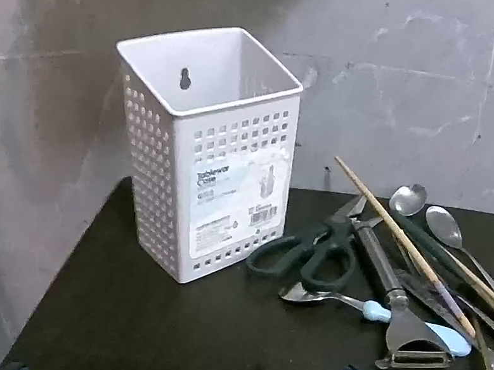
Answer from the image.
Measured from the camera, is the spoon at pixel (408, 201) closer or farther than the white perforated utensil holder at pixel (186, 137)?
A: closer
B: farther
B
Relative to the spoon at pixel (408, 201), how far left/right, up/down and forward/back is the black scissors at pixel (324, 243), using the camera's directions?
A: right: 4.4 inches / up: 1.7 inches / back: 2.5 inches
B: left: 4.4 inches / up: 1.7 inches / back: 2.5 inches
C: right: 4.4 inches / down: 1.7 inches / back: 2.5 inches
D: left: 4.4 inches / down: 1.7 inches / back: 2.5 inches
D
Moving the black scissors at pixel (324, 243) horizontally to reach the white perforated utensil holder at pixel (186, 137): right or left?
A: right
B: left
B
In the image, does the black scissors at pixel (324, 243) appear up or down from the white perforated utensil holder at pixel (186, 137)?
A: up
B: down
B
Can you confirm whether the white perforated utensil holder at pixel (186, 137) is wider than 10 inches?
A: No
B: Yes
A
